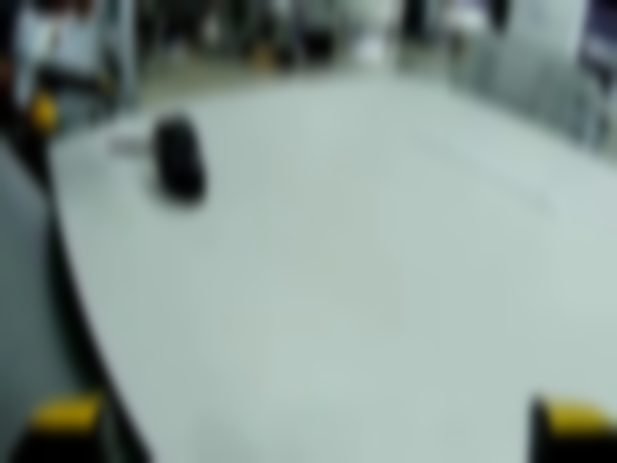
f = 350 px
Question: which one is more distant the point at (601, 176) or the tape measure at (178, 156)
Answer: the point at (601, 176)

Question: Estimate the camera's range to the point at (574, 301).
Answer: 0.315 m

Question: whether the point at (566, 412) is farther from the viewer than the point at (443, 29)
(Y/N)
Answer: N

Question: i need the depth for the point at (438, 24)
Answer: 5.068 m

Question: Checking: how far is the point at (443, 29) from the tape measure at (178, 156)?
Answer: 6.212 m

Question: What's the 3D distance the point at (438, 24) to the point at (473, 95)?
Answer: 5.299 m

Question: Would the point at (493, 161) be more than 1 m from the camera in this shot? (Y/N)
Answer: N

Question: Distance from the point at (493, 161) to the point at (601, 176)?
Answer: 0.406 m

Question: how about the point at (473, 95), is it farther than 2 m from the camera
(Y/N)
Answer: N

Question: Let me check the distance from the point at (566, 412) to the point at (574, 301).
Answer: 0.330 m

